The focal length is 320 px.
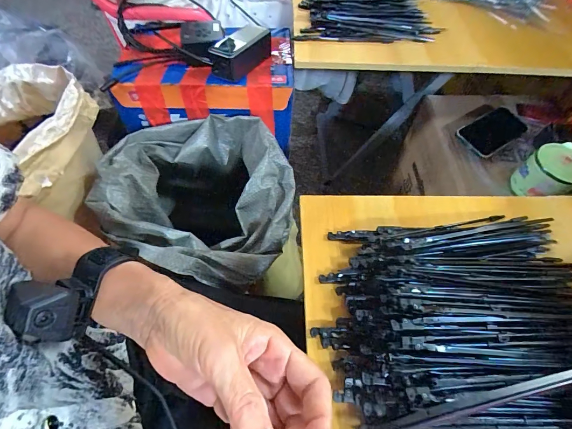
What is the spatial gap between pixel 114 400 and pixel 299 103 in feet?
3.73

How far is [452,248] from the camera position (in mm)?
303

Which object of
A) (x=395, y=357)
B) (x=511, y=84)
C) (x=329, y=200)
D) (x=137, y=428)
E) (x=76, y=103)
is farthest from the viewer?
(x=511, y=84)

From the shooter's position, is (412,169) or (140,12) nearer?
(140,12)

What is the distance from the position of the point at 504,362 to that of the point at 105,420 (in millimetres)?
319

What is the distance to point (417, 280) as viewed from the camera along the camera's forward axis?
0.890ft

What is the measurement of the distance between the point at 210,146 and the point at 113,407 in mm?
434

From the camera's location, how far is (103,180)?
49.0cm

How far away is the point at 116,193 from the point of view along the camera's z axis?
0.49 meters

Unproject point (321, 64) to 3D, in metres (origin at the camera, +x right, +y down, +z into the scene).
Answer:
(0.058, -0.246, 0.518)

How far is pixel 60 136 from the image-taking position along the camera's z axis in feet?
1.30

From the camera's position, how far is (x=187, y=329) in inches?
7.74

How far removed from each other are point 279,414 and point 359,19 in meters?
0.60

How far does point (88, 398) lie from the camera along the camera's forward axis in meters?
0.26

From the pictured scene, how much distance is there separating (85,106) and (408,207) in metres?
0.46

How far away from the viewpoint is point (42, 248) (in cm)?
26.2

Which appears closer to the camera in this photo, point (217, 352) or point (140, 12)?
point (217, 352)

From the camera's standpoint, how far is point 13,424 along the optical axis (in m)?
0.20

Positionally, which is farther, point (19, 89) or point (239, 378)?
point (19, 89)

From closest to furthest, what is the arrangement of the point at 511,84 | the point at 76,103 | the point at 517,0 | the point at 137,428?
the point at 137,428 → the point at 76,103 → the point at 517,0 → the point at 511,84

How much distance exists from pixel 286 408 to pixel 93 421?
6.49 inches

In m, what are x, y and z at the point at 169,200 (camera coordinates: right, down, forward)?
(-0.272, -0.032, 0.738)

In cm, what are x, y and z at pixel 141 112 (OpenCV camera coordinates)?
(-27.5, -19.4, 60.0)
